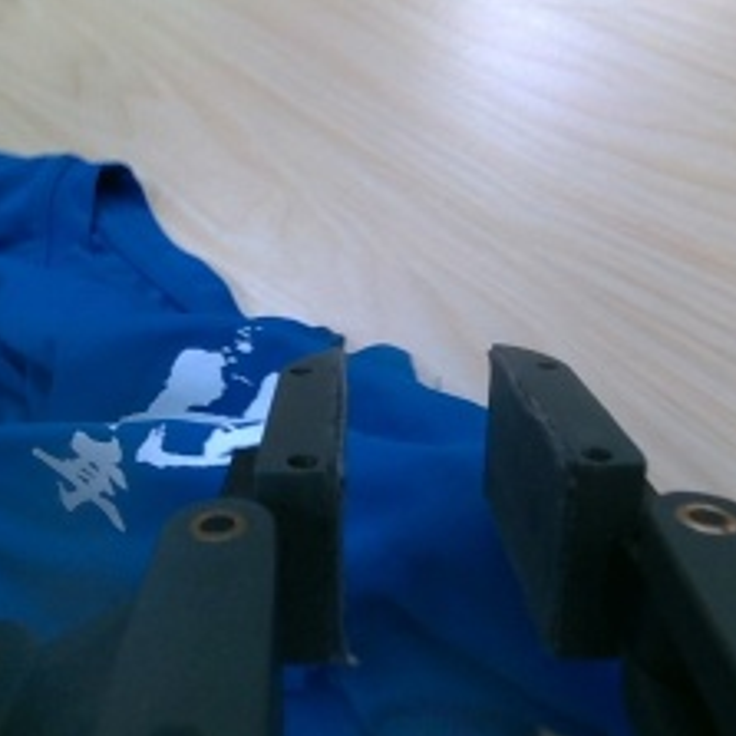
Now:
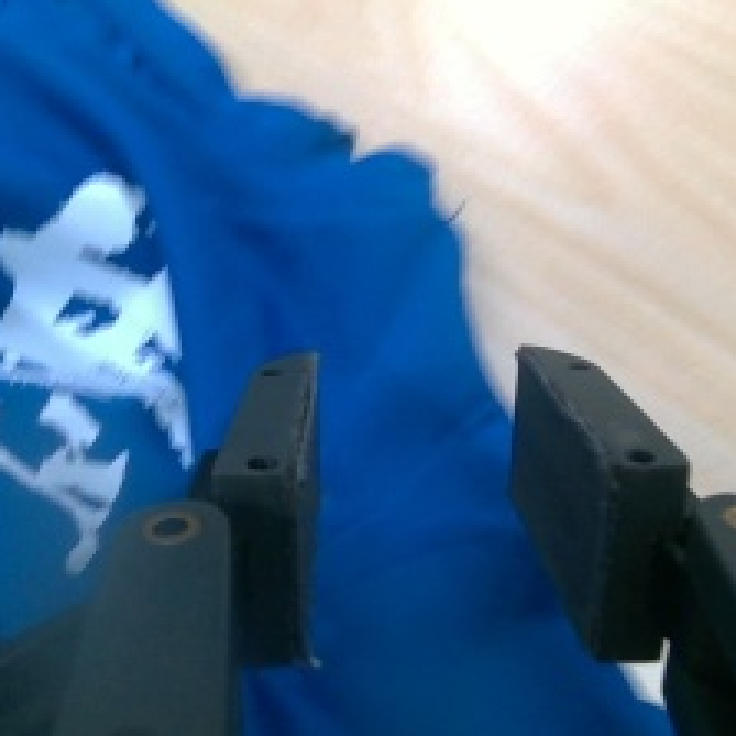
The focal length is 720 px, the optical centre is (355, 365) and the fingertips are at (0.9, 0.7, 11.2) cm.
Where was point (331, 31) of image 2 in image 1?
[312, 278]
